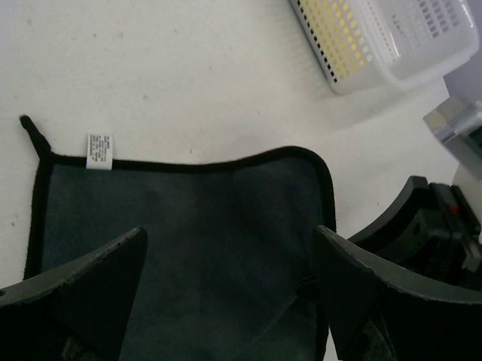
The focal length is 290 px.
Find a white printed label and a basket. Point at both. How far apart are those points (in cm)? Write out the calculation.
White printed label: pixel (99, 144), depth: about 26.8 cm
Basket: pixel (404, 44), depth: about 50.4 cm
Difference in the image plane: about 45.8 cm
Depth difference = 50.4 - 26.8 = 23.6 cm
Total distance = sqrt(difference in the image plane^2 + depth difference^2) = sqrt(45.8^2 + 23.6^2) = 51.5 cm
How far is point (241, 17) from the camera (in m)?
0.37
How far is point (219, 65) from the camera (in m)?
0.34
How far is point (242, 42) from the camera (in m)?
0.36
